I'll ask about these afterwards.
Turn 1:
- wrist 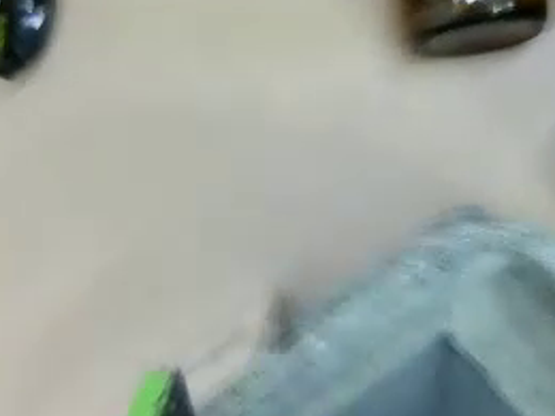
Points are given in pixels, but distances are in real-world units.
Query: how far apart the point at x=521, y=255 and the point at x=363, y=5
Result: Estimated: 13.2 centimetres.
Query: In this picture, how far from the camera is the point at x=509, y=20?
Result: About 24.2 centimetres.
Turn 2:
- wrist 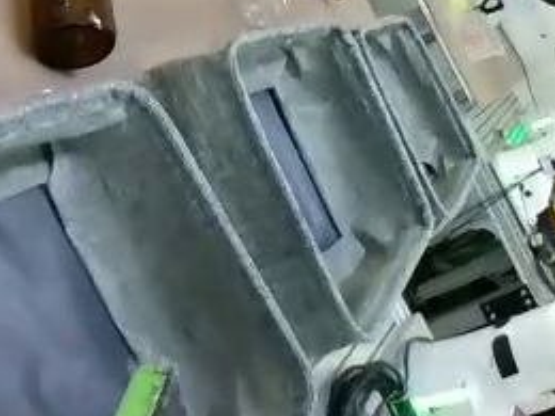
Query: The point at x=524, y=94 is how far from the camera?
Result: That's 246.4 centimetres.
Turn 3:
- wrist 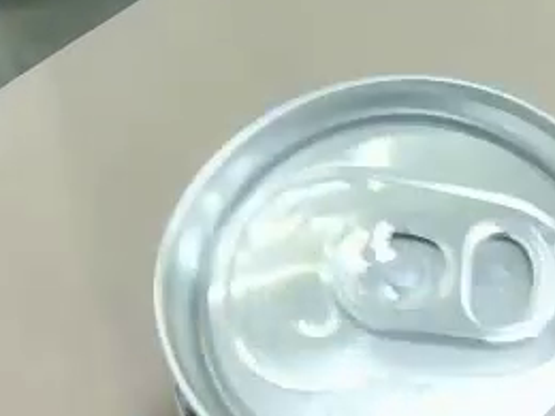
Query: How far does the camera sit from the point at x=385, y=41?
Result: That's 26.2 centimetres.
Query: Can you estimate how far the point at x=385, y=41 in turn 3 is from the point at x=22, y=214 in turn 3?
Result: 13.5 centimetres
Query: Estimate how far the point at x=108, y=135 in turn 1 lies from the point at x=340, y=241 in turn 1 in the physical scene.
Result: Estimated: 10.4 centimetres.
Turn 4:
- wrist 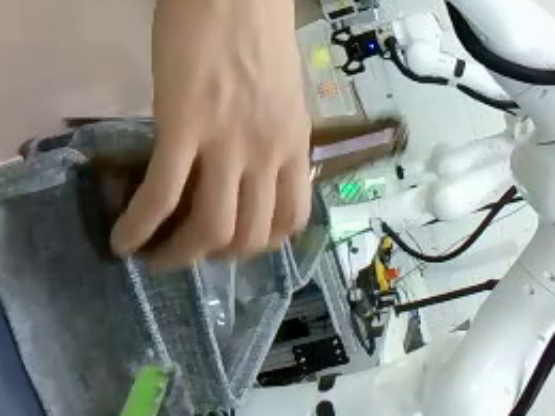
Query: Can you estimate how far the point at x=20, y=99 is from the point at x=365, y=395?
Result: The distance is about 67.4 centimetres.
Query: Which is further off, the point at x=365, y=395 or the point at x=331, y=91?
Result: I think the point at x=331, y=91.
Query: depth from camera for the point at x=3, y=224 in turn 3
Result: About 22.6 centimetres from the camera.
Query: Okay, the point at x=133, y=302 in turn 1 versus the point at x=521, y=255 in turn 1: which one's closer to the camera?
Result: It looks like the point at x=521, y=255 in turn 1 is nearer.
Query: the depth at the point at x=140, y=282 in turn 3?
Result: About 21.9 centimetres from the camera.
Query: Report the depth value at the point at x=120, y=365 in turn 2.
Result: Roughly 44.3 centimetres from the viewpoint.
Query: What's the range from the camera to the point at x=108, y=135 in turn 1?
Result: Depth: 31.1 centimetres.
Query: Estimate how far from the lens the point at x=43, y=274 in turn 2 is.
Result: Close to 41.9 centimetres.
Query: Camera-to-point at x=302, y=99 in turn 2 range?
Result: 73.6 centimetres.
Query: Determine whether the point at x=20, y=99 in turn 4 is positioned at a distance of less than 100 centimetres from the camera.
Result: Yes
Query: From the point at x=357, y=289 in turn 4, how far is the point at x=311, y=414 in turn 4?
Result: It comes to 121.8 centimetres.
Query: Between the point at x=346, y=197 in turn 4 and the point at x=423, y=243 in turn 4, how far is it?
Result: My estimate is 37.4 centimetres.
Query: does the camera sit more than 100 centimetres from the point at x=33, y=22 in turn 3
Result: Yes
